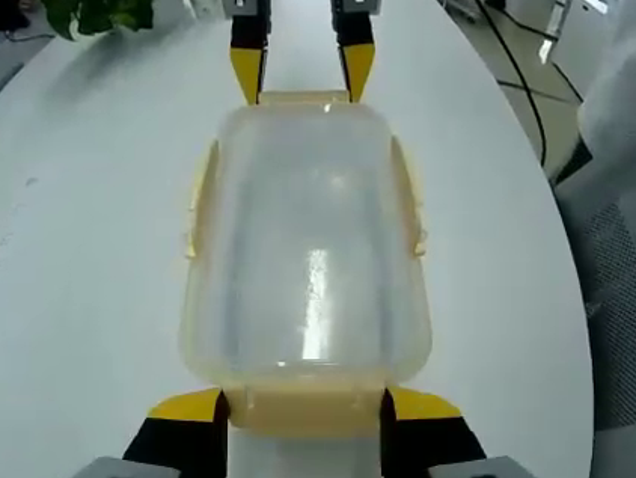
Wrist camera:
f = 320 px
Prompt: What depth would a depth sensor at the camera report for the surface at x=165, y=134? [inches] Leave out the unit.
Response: 12.0

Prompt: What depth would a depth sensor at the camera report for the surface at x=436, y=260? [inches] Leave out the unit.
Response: 8.8

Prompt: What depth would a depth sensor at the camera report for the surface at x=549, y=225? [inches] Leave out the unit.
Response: 9.3

